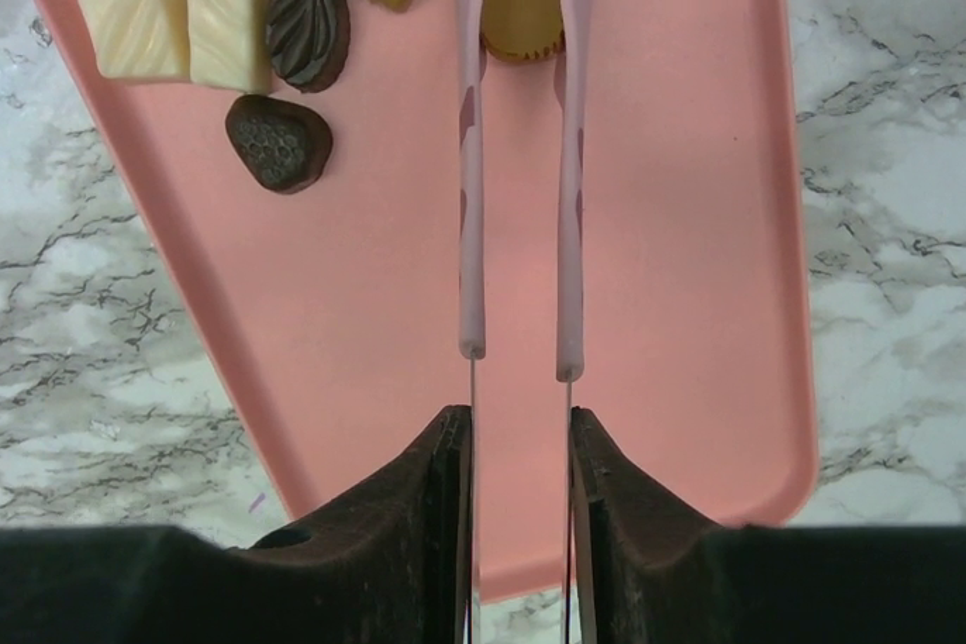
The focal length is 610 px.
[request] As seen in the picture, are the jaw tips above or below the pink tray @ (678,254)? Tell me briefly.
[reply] In the picture, the jaw tips are below the pink tray @ (678,254).
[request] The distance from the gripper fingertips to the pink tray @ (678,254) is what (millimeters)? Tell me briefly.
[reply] About 112 mm.
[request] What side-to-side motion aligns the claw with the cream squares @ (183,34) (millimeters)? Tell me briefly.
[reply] Should be 103 mm to the left.
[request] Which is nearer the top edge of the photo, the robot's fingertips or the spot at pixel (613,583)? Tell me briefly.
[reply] The robot's fingertips are closer to the top edge than the spot at pixel (613,583).
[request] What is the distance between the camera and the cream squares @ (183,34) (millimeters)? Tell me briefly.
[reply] Roughly 181 mm from the viewpoint.
